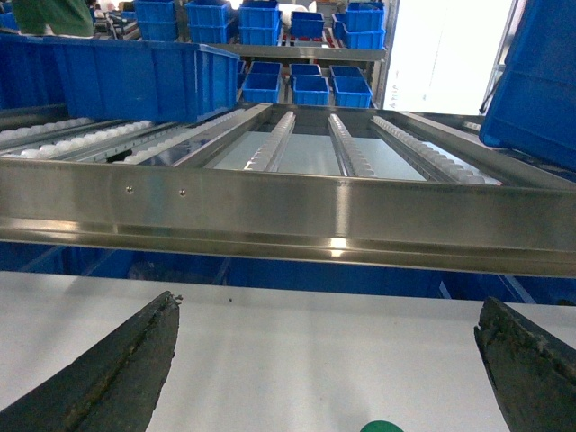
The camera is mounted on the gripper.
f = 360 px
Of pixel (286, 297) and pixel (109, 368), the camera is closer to pixel (109, 368).
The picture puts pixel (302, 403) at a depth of 339 mm.
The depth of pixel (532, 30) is 485 mm.
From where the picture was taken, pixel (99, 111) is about 858 mm away.
